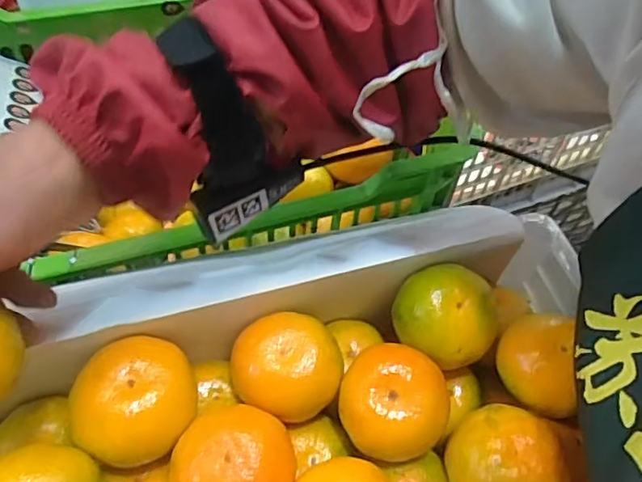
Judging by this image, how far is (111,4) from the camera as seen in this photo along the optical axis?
1.840 ft

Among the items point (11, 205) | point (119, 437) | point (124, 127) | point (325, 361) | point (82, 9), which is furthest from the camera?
point (82, 9)

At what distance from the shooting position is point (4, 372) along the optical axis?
0.827 ft

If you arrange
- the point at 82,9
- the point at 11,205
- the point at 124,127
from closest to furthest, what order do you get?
1. the point at 11,205
2. the point at 124,127
3. the point at 82,9

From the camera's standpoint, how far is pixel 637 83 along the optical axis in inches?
8.55

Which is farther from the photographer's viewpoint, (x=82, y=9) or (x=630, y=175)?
(x=82, y=9)

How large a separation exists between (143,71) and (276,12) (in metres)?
0.068

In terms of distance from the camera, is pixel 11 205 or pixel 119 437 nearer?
pixel 11 205

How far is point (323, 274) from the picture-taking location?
34.1 centimetres

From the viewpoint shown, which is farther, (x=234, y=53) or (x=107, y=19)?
(x=107, y=19)

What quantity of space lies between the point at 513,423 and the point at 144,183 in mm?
242

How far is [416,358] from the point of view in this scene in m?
0.325

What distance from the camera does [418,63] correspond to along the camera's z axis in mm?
264

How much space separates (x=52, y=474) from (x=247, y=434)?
0.313ft

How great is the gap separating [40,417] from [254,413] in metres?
0.132

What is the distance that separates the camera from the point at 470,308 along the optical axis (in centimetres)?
33.9

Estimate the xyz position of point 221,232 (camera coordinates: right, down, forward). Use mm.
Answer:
(-59, -5, 326)

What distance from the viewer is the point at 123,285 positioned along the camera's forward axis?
1.112 ft

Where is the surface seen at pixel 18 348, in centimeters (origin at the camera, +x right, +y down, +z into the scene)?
(-14.3, 5.1, 25.9)

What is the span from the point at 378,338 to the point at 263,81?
0.659 ft

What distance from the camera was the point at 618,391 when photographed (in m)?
0.247

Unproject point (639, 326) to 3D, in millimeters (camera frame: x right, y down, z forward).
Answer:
(141, 38, 243)

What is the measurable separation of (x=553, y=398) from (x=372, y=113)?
0.652 feet
